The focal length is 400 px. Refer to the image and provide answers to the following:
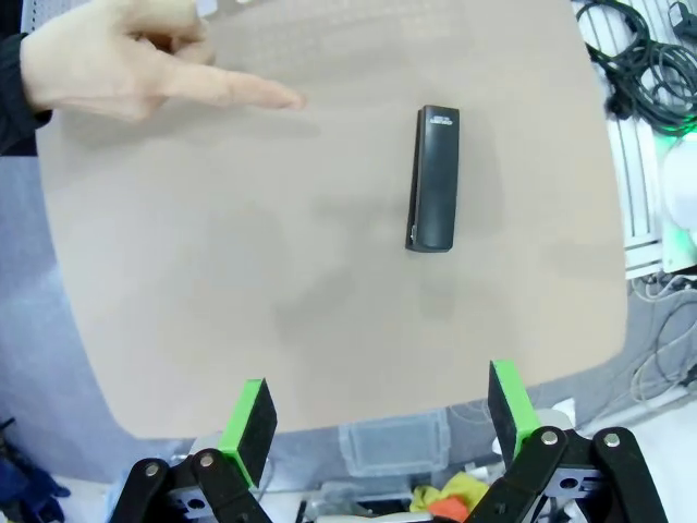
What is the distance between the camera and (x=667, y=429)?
3.698 ft

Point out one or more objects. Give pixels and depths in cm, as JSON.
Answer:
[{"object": "bench", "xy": [218, 284], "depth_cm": 36.1}, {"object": "black stapler", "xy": [433, 179], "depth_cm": 28.6}]

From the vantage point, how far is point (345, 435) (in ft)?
4.577

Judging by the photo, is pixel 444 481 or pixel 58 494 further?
pixel 58 494

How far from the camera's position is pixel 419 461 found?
1.394 m

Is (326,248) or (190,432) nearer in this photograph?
(326,248)

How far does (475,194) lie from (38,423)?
248.1 centimetres

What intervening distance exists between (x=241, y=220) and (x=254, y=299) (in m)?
0.074

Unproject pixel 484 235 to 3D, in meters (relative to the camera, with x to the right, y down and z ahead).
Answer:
(0.118, -0.028, 0.334)

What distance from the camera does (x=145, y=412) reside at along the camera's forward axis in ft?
1.310

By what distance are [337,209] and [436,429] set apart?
1.254m

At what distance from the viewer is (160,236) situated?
356 mm

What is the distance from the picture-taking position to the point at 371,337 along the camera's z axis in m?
0.360

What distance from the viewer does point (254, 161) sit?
0.336 meters

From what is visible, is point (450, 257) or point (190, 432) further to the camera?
point (190, 432)

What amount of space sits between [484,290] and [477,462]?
1.351 m

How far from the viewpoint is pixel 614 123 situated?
41.6cm

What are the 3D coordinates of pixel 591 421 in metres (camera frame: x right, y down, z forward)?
(0.989, 0.627, 1.321)
